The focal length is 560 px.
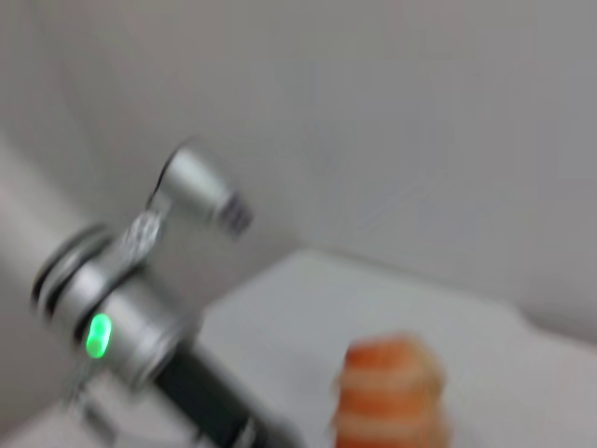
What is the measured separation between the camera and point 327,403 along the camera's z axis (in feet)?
1.959

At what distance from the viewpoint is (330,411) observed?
1.930 ft
